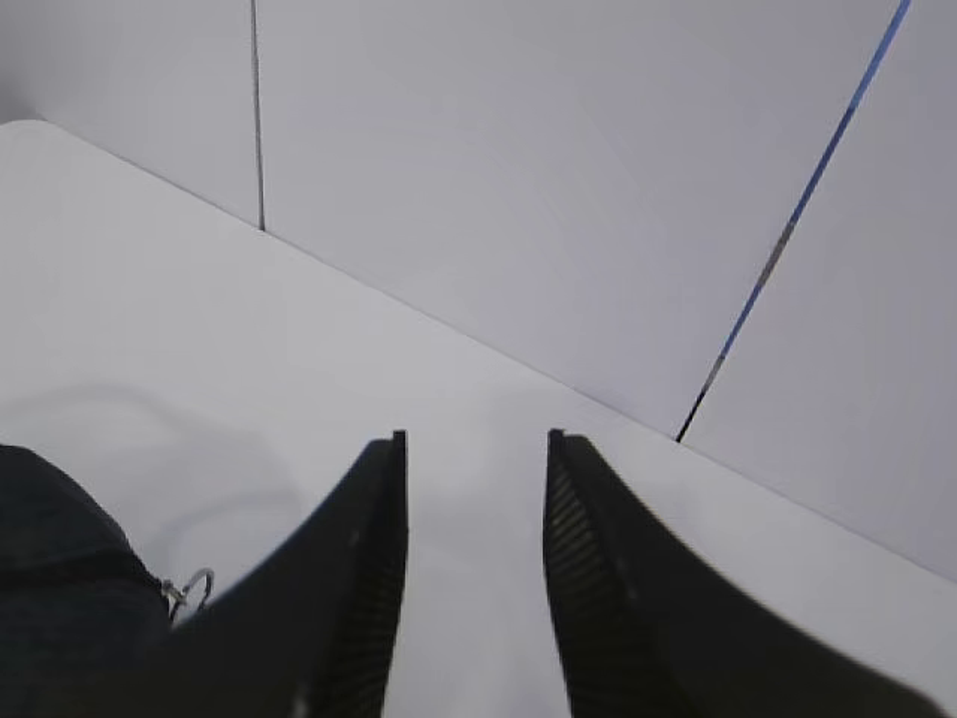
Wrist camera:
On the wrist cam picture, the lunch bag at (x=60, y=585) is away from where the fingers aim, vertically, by 4 inches down.
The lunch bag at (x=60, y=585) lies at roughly 9 inches from the camera.
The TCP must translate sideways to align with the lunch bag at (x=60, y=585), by 5 inches left.
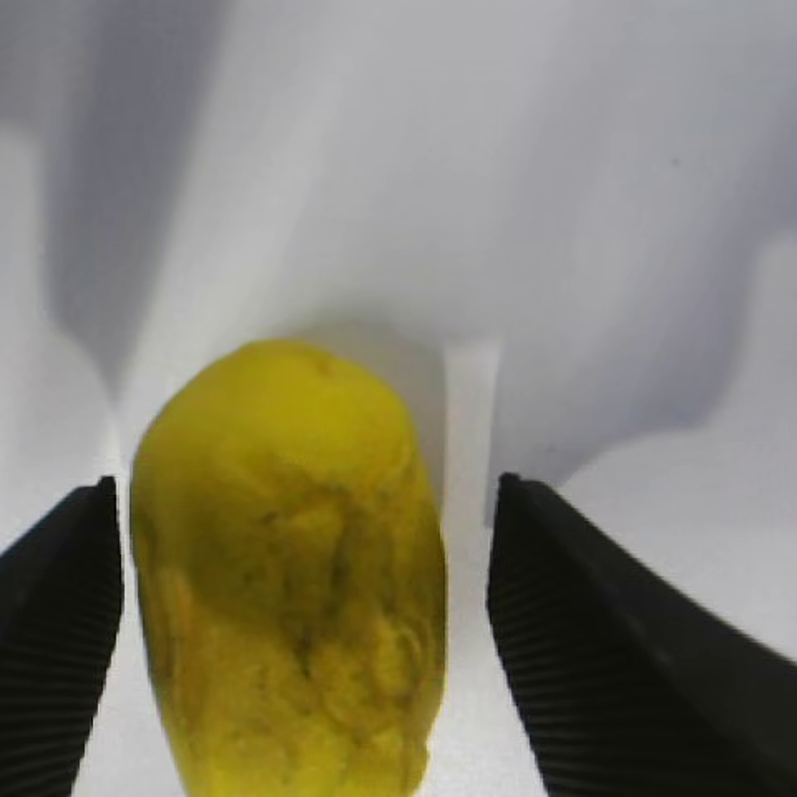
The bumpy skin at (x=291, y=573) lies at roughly 4 inches from the camera.
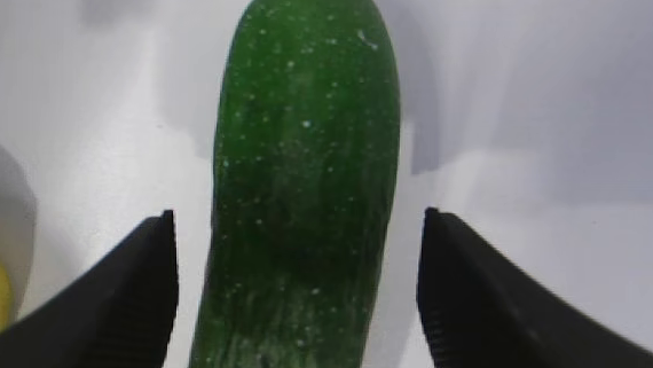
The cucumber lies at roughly 5 inches from the camera.
